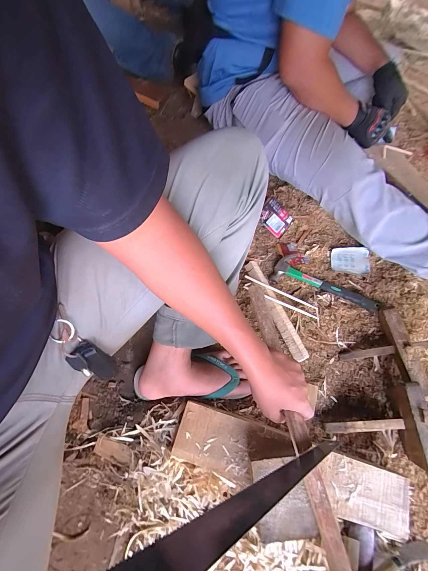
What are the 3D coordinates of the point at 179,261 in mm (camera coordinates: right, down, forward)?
(-39, -27, 295)

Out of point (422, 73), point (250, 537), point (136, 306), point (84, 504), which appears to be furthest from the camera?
point (422, 73)

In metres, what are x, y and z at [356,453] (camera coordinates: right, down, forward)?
(0.278, 0.327, 0.510)

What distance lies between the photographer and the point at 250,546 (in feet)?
1.452

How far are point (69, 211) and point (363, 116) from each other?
0.824 metres

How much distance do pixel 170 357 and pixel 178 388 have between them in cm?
7.0

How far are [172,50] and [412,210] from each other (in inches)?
43.55

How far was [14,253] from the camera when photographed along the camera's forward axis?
180 millimetres

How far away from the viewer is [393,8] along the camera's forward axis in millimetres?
1228

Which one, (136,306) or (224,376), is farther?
(224,376)

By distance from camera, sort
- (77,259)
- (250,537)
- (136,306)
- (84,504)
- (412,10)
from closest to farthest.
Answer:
(77,259), (136,306), (250,537), (84,504), (412,10)

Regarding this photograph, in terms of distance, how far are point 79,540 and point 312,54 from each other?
1.079 m

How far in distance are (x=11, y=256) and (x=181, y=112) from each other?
1063mm

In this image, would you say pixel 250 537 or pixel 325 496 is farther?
pixel 250 537

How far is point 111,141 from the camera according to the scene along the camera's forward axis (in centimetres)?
18.8

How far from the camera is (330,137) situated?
0.590 metres

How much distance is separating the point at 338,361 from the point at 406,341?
13.8 cm

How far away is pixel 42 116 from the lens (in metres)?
0.149

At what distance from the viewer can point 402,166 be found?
2.708ft

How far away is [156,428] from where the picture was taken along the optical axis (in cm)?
51.4

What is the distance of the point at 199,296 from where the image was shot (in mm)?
318

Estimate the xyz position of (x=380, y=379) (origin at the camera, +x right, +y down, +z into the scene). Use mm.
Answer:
(364, 206, 570)
